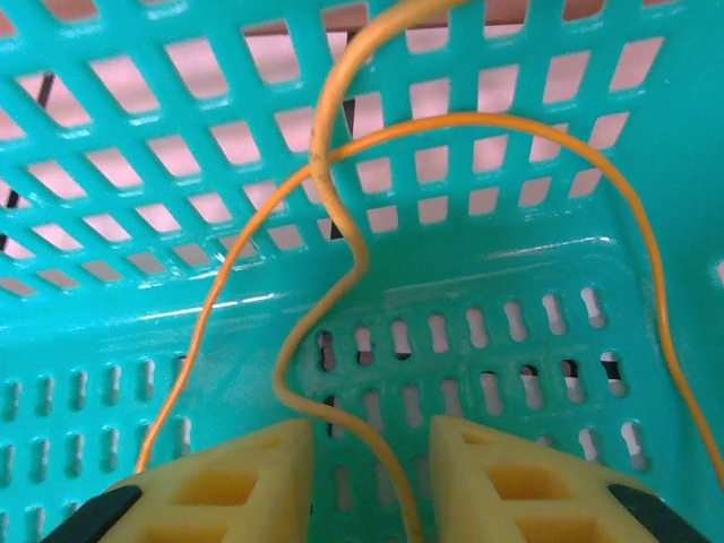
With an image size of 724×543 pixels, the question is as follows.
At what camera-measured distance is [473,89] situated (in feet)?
0.23

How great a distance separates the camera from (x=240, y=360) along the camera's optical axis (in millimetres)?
109

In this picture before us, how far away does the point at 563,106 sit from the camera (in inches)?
2.92

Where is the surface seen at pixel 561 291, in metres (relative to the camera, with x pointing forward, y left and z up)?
(0.104, -0.047, -0.004)

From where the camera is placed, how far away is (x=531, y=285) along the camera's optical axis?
10.6 cm

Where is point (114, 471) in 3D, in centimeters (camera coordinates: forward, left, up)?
(10.6, 5.9, -4.7)

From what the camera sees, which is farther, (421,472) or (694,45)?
(421,472)

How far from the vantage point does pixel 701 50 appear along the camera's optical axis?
6.4 centimetres

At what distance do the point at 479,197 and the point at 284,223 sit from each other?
0.04 metres

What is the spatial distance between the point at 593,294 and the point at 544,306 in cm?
1.2

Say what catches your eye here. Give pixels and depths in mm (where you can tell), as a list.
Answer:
- yellow cable (499, 118)
- teal basket (137, 306): 111 mm

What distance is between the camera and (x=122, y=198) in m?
0.08

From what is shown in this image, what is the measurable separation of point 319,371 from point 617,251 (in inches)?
2.99

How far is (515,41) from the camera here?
63 millimetres

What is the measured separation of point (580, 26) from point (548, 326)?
6.3 cm

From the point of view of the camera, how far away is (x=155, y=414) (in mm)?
108

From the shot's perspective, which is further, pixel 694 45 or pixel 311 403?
pixel 311 403

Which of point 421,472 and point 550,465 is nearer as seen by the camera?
point 550,465
